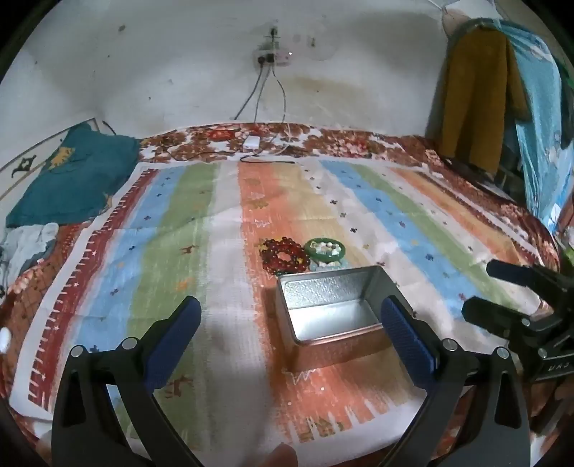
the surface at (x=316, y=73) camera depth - 907 mm
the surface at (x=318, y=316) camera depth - 283 mm
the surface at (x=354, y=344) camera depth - 203 mm
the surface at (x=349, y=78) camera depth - 950 mm
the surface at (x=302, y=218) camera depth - 485 mm
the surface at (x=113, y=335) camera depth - 201 mm
